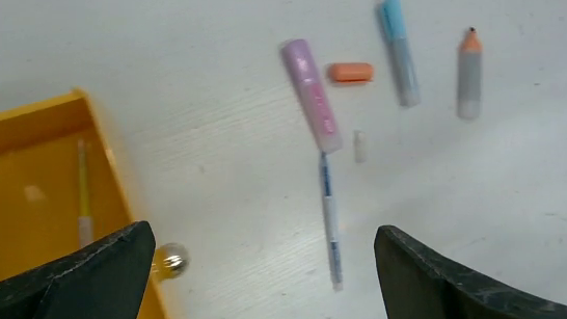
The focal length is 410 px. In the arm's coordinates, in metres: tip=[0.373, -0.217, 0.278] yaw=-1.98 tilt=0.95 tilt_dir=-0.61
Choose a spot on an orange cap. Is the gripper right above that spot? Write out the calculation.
Orange cap: pixel (343, 73)
Spot straight below the gripper: (200, 213)
Error right in the image ≈ 0.139 m
Error up in the image ≈ 0.142 m
Image right, in the arm's axes = (cos(yaw), sin(yaw)) = (cos(-1.98), sin(-1.98)) = (-0.398, -0.917)
Image up, in the arm's axes = (-sin(yaw), cos(yaw)) = (0.917, -0.398)
Move = error right * image right + error up * image up = 0.139 * (-0.398, -0.917) + 0.142 * (0.917, -0.398) = (0.075, -0.184) m
New position = tip + move = (0.373, -0.217) + (0.075, -0.184) = (0.448, -0.401) m
Distance to move = sqrt(0.075^2 + (-0.184)^2) = 0.199 m
Lined up (within 0.02 m)? 0.199 >= 0.02, so no
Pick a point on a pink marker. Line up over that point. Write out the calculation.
Pink marker: pixel (297, 53)
Spot straight below the gripper: (200, 213)
Error right in the image ≈ 0.091 m
Error up in the image ≈ 0.158 m
Image right, in the arm's axes = (cos(yaw), sin(yaw)) = (cos(-1.98), sin(-1.98)) = (-0.398, -0.917)
Image up, in the arm's axes = (-sin(yaw), cos(yaw)) = (0.917, -0.398)
Move = error right * image right + error up * image up = 0.091 * (-0.398, -0.917) + 0.158 * (0.917, -0.398) = (0.109, -0.146) m
New position = tip + move = (0.373, -0.217) + (0.109, -0.146) = (0.482, -0.363) m
Distance to move = sqrt(0.109^2 + (-0.146)^2) = 0.182 m
Lined up before moving (within 0.02 m)? 0.182 >= 0.02, so no
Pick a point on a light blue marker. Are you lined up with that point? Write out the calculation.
Light blue marker: pixel (392, 8)
Spot straight below the gripper: (200, 213)
Error right in the image ≈ 0.194 m
Error up in the image ≈ 0.215 m
Image right, in the arm's axes = (cos(yaw), sin(yaw)) = (cos(-1.98), sin(-1.98)) = (-0.398, -0.917)
Image up, in the arm's axes = (-sin(yaw), cos(yaw)) = (0.917, -0.398)
Move = error right * image right + error up * image up = 0.194 * (-0.398, -0.917) + 0.215 * (0.917, -0.398) = (0.120, -0.263) m
New position = tip + move = (0.373, -0.217) + (0.120, -0.263) = (0.493, -0.480) m
Distance to move = sqrt(0.120^2 + (-0.263)^2) = 0.289 m
Lined up (within 0.02 m)? 0.289 >= 0.02, so no
